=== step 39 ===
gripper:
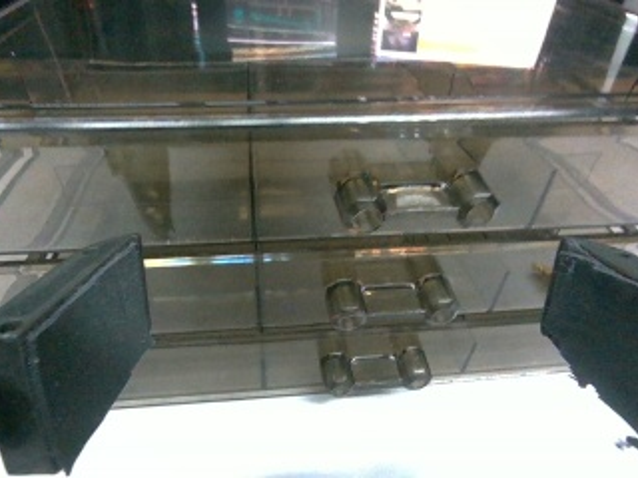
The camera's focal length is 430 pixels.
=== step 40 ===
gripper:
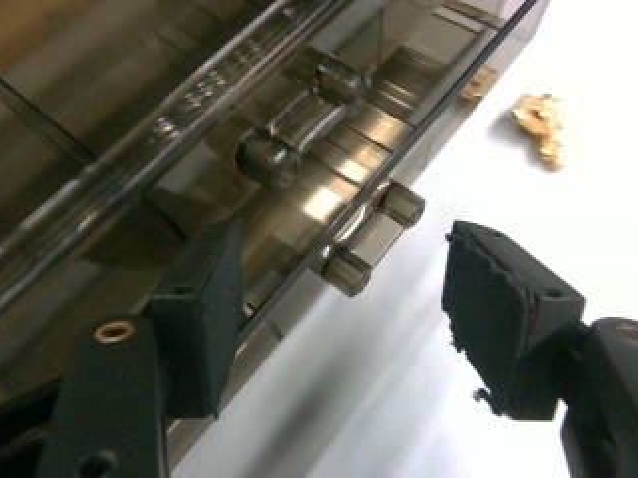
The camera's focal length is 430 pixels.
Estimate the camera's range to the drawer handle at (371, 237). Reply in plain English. Around 115 millimetres.
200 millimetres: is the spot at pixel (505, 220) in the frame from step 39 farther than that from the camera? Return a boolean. False
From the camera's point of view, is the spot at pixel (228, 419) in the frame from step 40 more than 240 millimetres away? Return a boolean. False
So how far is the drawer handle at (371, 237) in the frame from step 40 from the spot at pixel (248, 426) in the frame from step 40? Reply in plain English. Around 84 millimetres.
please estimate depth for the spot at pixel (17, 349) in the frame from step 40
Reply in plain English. Maybe 65 millimetres.
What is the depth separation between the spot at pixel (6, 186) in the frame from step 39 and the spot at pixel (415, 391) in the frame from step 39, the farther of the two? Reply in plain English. by 69 millimetres
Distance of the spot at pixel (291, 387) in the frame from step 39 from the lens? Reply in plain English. Around 148 millimetres.
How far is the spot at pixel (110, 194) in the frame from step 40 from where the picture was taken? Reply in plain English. 66 millimetres from the camera.
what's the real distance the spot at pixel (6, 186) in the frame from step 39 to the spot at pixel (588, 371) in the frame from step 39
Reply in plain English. Best guess: 119 millimetres.
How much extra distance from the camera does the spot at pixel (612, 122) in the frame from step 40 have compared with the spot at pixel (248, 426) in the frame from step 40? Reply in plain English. My estimate is 44 millimetres.
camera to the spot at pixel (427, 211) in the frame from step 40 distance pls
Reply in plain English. The spot at pixel (427, 211) in the frame from step 40 sits about 181 millimetres away.
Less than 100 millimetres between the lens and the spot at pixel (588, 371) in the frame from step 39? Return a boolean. True
